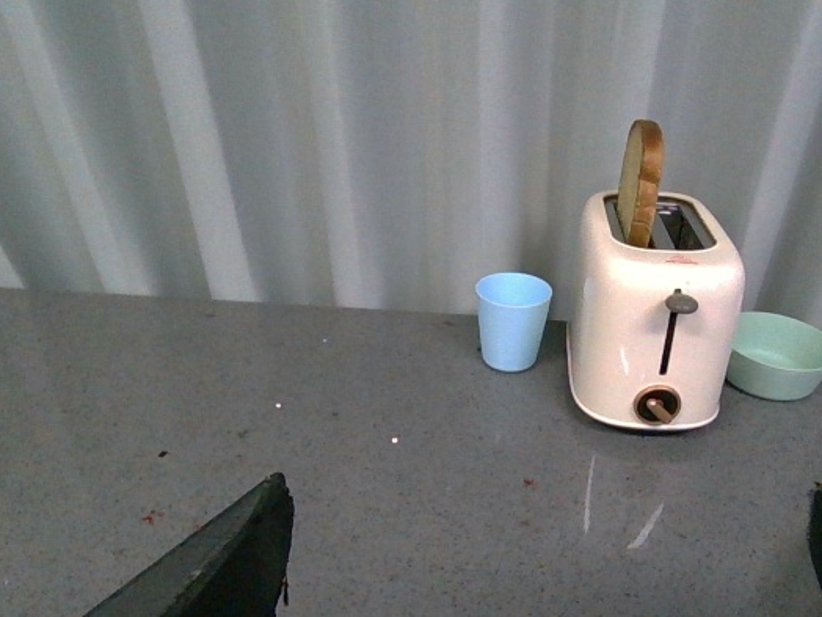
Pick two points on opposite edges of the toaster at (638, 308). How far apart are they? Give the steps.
Actual size ≈ 13.4 cm
Edge pixels: (577, 301), (736, 321)
Size in the image = sqrt((736 - 577)^2 + (321 - 301)^2) = 160 px
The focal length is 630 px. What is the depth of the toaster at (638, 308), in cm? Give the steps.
Distance from the camera = focal length * actual size / size in the image = 630 * 13.4 / 160 = 52.8 cm
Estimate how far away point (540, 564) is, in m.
0.443
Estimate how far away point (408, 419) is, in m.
0.584
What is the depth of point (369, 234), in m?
0.718
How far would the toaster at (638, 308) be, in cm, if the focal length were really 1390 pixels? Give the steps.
Distance from the camera = focal length * actual size / size in the image = 1390 * 13.4 / 160 = 116.4 cm
